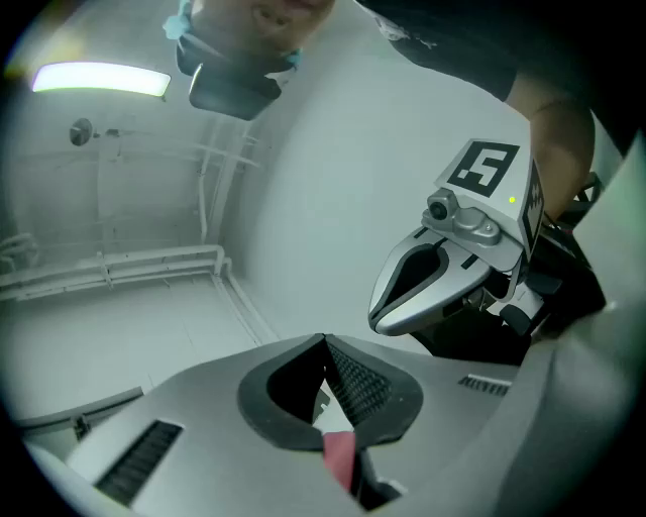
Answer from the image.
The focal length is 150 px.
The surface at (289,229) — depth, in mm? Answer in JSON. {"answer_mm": 1524}
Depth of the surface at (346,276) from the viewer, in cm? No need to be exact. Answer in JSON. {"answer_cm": 125}
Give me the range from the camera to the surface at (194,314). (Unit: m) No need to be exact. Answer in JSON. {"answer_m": 1.27}
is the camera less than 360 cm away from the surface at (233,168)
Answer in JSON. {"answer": true}
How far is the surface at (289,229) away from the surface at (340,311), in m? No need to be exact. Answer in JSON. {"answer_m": 0.95}
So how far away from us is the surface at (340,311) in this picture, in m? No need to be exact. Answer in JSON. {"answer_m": 1.30}
